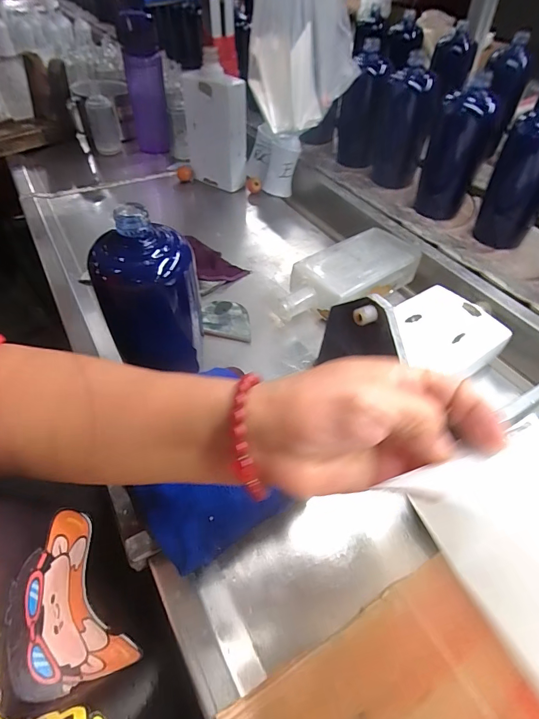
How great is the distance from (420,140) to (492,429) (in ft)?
2.087

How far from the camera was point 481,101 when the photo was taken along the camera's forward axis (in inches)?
21.03

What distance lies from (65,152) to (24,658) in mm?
1011

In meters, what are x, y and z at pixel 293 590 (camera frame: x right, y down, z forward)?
(0.025, 0.237, 0.397)

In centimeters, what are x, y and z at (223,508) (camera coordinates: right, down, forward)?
(-3.3, 10.7, 27.9)

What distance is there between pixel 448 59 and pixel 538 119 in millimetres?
497

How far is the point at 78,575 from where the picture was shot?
0.277 metres

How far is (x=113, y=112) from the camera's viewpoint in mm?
798

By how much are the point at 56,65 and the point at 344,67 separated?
64.1cm

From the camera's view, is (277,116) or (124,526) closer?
(124,526)

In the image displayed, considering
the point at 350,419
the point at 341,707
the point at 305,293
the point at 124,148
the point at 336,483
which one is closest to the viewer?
the point at 350,419

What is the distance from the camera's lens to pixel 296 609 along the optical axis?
390mm

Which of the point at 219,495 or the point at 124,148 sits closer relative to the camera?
the point at 219,495

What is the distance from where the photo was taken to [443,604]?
284 mm

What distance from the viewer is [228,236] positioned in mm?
659

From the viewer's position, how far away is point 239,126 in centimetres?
67.0

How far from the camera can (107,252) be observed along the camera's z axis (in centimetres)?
29.9

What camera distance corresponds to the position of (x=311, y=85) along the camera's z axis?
560 mm

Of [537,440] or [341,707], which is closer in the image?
[341,707]

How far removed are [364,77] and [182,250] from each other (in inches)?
23.80

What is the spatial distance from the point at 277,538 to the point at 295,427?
17.6 centimetres

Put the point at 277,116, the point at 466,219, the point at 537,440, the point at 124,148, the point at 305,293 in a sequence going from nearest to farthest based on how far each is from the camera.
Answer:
1. the point at 537,440
2. the point at 305,293
3. the point at 277,116
4. the point at 466,219
5. the point at 124,148

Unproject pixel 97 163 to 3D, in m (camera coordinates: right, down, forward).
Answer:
(-0.367, -0.418, 0.825)
